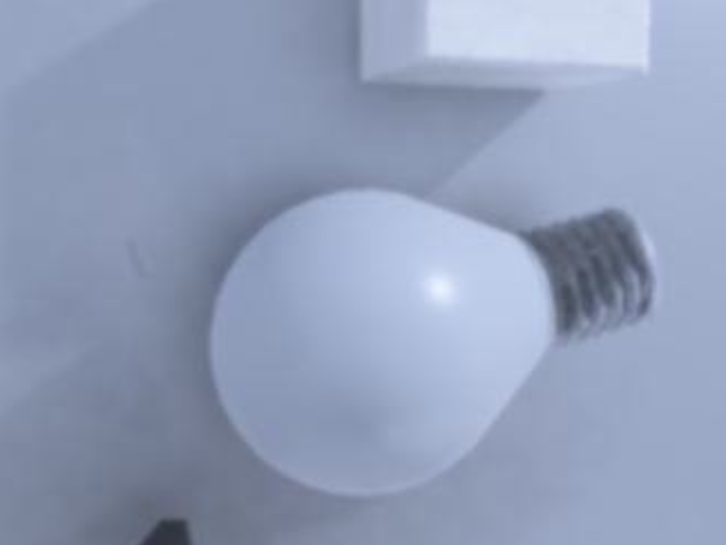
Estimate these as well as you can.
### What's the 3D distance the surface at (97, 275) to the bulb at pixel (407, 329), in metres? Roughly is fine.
0.05 metres

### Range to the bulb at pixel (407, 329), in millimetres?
114 millimetres

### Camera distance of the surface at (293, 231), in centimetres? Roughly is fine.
12 centimetres

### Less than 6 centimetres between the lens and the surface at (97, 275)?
No

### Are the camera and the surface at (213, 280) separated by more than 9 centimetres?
Yes

